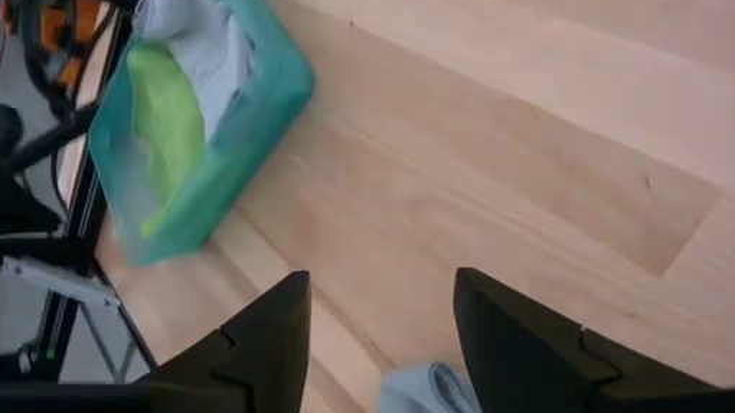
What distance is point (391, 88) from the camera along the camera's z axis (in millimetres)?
330

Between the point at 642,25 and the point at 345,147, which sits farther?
the point at 345,147

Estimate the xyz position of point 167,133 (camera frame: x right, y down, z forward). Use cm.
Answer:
(-20.0, -7.3, 45.4)

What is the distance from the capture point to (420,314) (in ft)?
1.017

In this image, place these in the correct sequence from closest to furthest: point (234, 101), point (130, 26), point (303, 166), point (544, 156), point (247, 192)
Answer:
point (544, 156) → point (234, 101) → point (303, 166) → point (247, 192) → point (130, 26)

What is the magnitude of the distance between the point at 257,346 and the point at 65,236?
27.11 inches

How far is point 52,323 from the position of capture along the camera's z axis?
2.249 feet

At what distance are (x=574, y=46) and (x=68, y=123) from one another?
544 millimetres

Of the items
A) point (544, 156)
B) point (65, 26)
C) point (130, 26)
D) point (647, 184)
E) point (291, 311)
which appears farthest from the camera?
point (65, 26)

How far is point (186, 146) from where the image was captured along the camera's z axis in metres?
0.440

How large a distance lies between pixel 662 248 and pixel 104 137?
0.502 m

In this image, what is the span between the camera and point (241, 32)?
35.6 centimetres

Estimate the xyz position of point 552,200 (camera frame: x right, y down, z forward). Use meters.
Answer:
(0.100, -0.003, 0.261)

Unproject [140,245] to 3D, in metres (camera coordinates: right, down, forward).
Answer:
(-0.216, 0.037, 0.429)

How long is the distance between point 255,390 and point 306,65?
34.1cm

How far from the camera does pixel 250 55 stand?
13.63 inches

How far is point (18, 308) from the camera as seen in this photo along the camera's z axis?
10.221 feet

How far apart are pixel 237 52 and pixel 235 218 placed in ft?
0.516

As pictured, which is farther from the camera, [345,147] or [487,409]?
[345,147]

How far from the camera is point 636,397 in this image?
5.3 cm

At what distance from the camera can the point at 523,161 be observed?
0.891 feet

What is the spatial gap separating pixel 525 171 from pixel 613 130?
1.89 inches

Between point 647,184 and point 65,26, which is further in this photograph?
point 65,26
